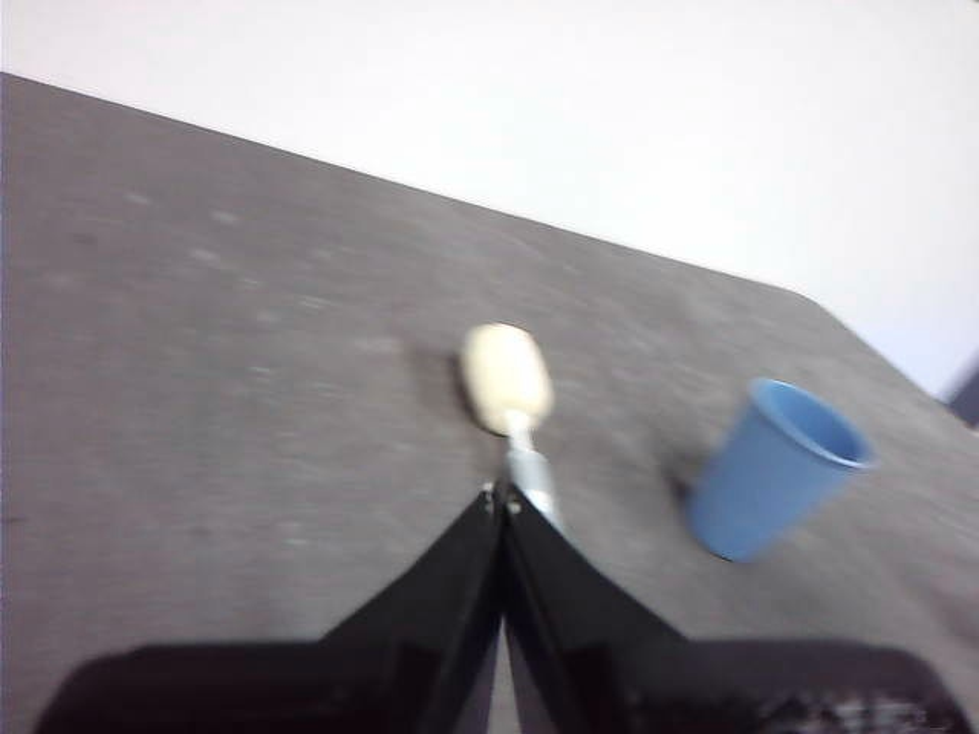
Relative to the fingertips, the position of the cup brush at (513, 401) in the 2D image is higher.
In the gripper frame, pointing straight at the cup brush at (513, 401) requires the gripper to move down.
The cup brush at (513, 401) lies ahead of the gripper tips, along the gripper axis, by 31 centimeters.
